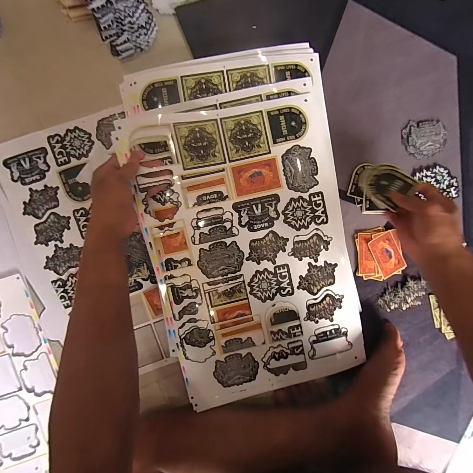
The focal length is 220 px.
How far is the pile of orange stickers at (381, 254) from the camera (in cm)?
42.2
